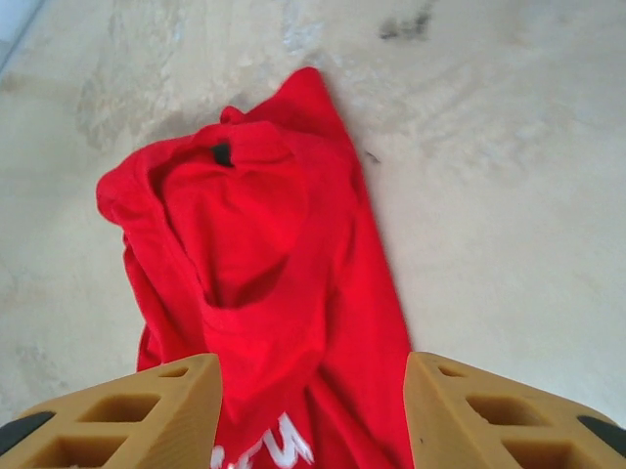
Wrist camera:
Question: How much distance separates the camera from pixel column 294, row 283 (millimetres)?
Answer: 230 millimetres.

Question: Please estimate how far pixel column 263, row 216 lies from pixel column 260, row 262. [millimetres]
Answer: 30 millimetres.

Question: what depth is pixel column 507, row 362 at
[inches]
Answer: 7.8 inches.

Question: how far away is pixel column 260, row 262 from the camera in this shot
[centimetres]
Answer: 24.6 centimetres.

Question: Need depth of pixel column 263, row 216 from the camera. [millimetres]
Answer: 241 millimetres.

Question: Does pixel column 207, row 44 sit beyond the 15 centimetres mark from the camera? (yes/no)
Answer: Yes.

